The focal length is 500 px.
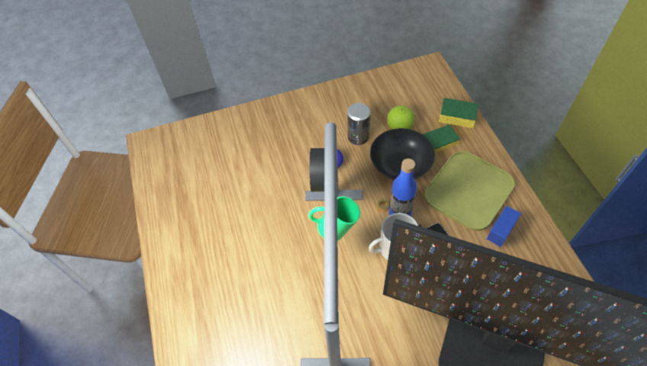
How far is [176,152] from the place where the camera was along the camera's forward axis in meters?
1.50

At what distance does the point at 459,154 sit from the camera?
1.45 m

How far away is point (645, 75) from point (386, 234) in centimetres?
128.6

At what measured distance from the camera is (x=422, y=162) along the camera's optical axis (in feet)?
4.69

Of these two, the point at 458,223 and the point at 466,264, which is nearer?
the point at 466,264

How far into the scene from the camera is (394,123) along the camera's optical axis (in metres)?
1.46

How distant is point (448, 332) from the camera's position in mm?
1161

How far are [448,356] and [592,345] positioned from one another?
0.32 meters

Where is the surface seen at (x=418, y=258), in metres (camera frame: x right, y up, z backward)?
(0.172, -0.137, -0.898)

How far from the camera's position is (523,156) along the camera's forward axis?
2.42 m

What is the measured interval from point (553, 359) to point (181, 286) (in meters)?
0.91

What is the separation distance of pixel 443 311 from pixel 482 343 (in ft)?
0.56

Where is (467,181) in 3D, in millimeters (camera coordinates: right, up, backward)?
(405, 3, -1396)

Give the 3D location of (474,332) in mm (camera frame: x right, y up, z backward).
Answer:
(353, -349, -1157)

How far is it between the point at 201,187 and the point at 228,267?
0.27 m

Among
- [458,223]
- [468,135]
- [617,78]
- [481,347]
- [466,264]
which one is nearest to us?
[466,264]

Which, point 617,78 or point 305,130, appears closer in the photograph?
point 305,130

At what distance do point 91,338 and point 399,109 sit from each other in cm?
155.1

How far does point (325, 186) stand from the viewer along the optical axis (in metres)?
1.04

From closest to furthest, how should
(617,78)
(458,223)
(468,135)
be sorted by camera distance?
(458,223)
(468,135)
(617,78)

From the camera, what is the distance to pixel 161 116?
2676 mm

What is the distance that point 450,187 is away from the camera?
138.8 cm

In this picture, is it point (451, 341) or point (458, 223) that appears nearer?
point (451, 341)
